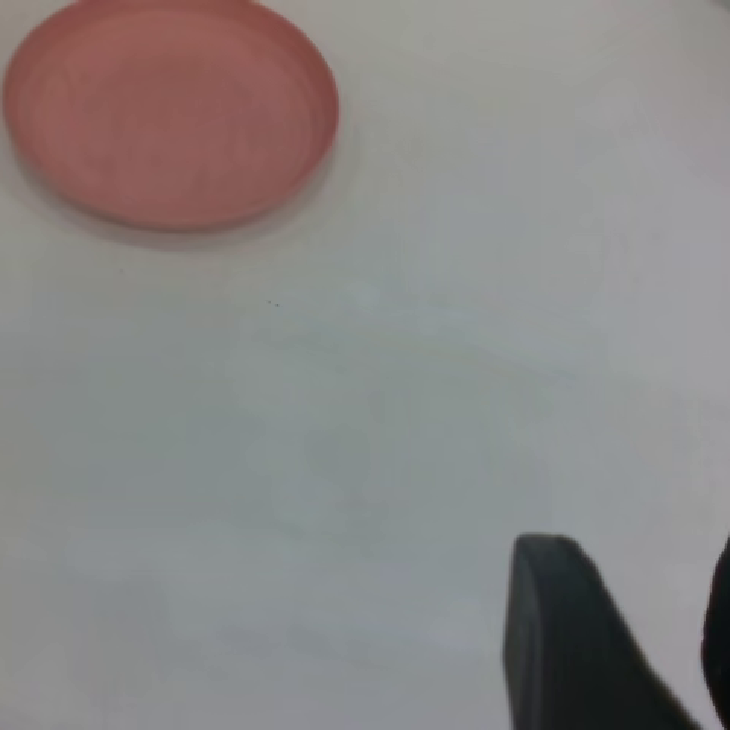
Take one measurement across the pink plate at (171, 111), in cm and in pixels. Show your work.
Real size ≈ 20.2 cm
Edge pixels: (5, 115), (338, 115)
Size in pixels = 338 - 5 = 333 px
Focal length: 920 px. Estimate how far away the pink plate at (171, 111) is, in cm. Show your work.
Distance = focal length · real size / size in pixels = 920 · 20.2 / 333 = 55.8 cm
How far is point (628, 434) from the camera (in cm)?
49.3
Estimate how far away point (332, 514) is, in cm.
45.5
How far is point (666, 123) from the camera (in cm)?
61.7
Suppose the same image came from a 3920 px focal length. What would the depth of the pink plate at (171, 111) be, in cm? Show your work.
Distance = focal length · real size / size in pixels = 3920 · 20.2 / 333 = 237.8 cm
